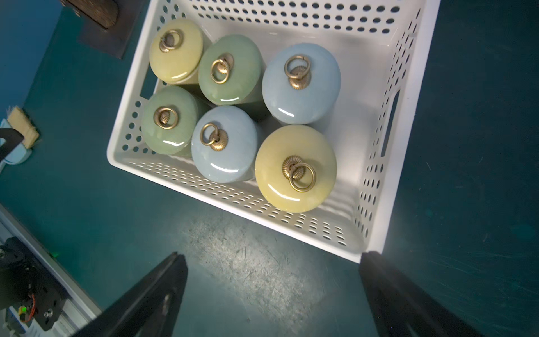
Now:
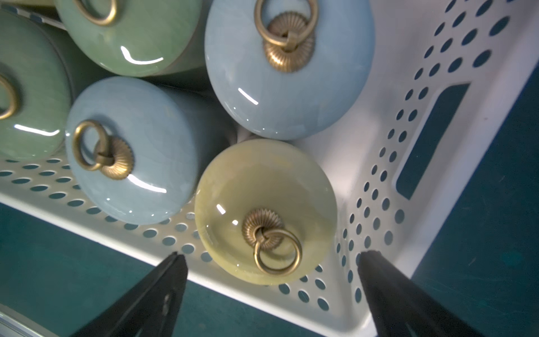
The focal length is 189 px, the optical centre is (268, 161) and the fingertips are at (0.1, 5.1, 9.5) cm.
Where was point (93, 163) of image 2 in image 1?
[208, 142]
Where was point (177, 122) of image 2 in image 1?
[248, 123]
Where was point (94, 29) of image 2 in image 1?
[216, 86]
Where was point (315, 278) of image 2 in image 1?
[336, 230]
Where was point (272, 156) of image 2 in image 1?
[296, 131]
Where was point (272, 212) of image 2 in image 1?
[298, 158]
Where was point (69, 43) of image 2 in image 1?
[199, 98]
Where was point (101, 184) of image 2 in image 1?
[209, 153]
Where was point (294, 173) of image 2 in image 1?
[307, 138]
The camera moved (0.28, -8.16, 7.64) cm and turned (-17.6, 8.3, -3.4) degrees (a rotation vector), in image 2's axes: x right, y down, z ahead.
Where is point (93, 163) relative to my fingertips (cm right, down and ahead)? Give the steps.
In image 1: (208, 142)
Lens distortion: small
Without the rotation = (208, 142) rotated by (17.6, -8.3, 3.4) degrees = (172, 71)
Disparity in y = 71 - 163 = -92 px
Pixels from centre = 71 - 161 = -90 px
Depth = (focal length * move down - pixels from centre * move ahead) / disparity = (189 * (-8.16) - (-90) * 7.64) / (-92) = (-1542.24 - (-687.6)) / (-92) = -854.64 / (-92) = 9.3 cm
Right of the camera = (x - centre x) * depth / focal length = (93 - 268) * 9.3 / 189 = -8.6 cm
Down from the camera = (y - centre y) * depth / focal length = (163 - 161) * 9.3 / 189 = 0.1 cm
From the fingertips = (right, down, depth) - fingertips = (-8.6, 0.1, 9.3) - (0.1, 5.1, 9.5) = (-8.7, -5.0, -0.2) cm
Between the fingers? no
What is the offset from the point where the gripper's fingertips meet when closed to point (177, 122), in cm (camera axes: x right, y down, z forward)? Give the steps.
In image 1: (248, 123)
Lens distortion: small
Without the rotation = (248, 123) rotated by (17.6, -8.3, 3.4) degrees = (220, 52)
Disparity in y = 52 - 122 = -70 px
Pixels from centre = 52 - 161 = -109 px
Depth = (focal length * move down - pixels from centre * move ahead) / disparity = (189 * (-8.16) - (-109) * 7.64) / (-70) = (-1542.24 - (-832.76)) / (-70) = -709.48 / (-70) = 10.1 cm
Right of the camera ~ -4.9 cm
Down from the camera ~ -1.9 cm
From the fingertips = (right, down, depth) - fingertips = (-4.9, -1.9, 10.1) - (0.1, 5.1, 9.5) = (-5.0, -7.0, 0.6) cm
Between the fingers? no
